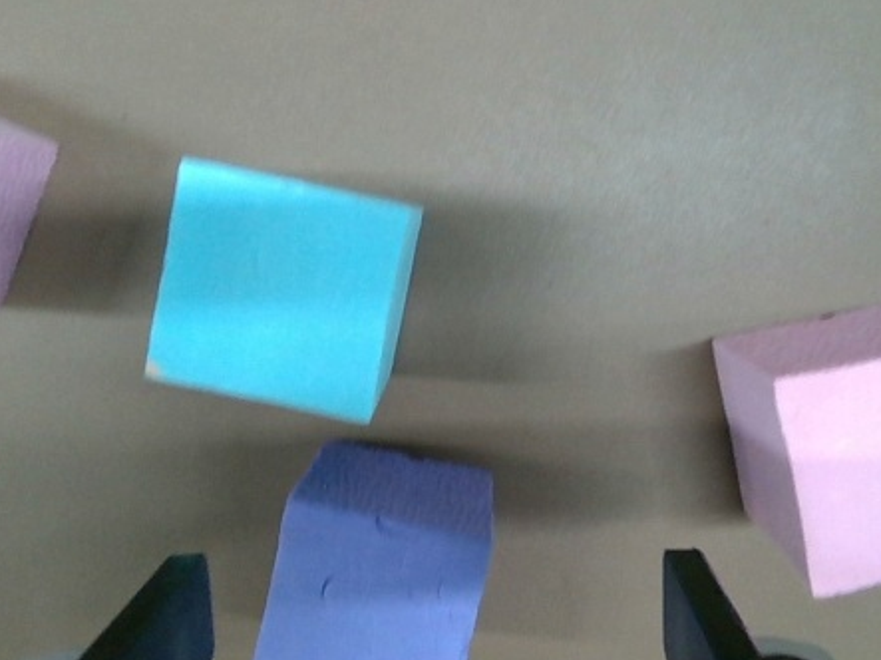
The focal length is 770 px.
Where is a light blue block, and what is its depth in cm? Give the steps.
Pixel: (283, 283)
Edges: (258, 400), (303, 182)
Size in pixels = √((303 - 258)² + (400 - 182)²) = 223 px
True size ≈ 5.8 cm
Distance from the camera = focal length × true size / size in pixels = 770 × 5.8 / 223 = 20.0 cm
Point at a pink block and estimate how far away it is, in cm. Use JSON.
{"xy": [868, 412], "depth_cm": 20.1}
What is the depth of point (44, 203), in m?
0.256
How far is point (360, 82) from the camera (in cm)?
25.2
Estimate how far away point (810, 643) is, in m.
0.270
